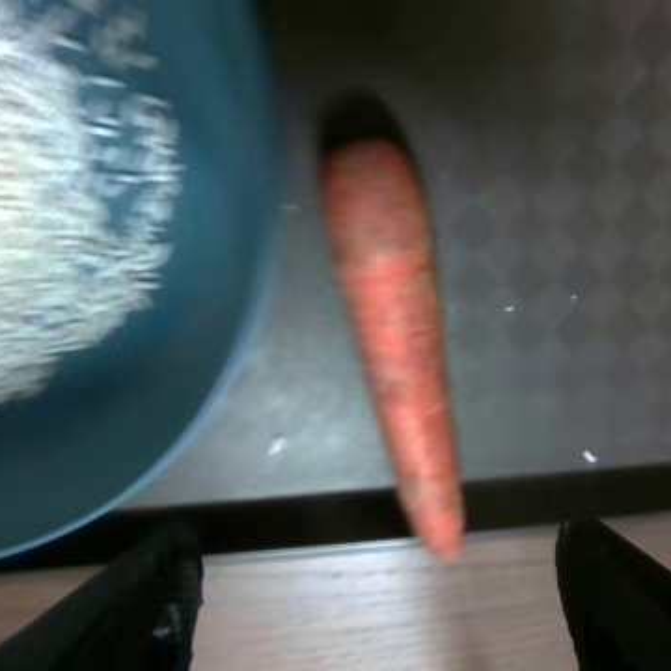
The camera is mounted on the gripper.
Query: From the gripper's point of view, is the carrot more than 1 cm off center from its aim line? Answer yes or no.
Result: Yes.
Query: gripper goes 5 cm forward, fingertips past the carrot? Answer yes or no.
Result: No.
